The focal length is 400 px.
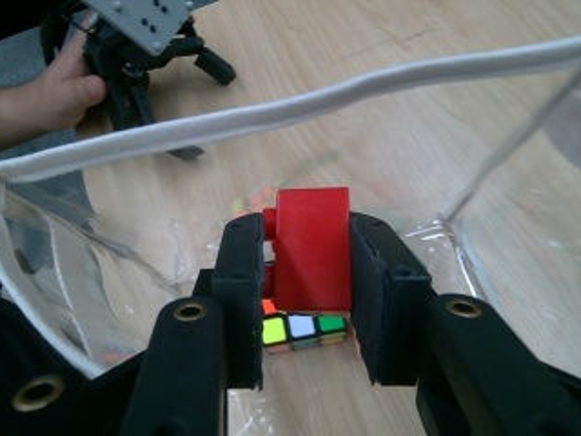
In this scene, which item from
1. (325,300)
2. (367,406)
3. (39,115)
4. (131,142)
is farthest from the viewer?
(39,115)

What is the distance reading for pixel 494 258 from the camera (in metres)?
0.31

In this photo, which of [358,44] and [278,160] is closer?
[278,160]

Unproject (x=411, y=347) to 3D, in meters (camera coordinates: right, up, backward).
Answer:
(0.023, -0.024, -0.075)

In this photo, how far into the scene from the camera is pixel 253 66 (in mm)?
416

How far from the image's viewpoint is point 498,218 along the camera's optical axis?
0.33 m

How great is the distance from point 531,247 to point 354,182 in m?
0.15

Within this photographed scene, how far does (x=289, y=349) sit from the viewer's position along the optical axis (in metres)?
0.28

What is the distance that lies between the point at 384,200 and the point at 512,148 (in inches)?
5.33

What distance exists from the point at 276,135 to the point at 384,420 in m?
0.25

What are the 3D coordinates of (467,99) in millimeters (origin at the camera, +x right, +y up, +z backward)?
(165, 112, -377)

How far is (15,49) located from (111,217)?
1413mm

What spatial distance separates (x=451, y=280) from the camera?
30.9cm

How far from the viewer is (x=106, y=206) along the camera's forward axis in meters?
0.36

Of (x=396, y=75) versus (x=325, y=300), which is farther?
(x=396, y=75)

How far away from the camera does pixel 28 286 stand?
12.1 cm

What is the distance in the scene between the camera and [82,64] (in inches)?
12.55

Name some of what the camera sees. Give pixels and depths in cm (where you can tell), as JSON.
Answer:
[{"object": "glossy red block", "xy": [315, 247], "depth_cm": 9.8}, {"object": "clear bag", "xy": [162, 137]}]
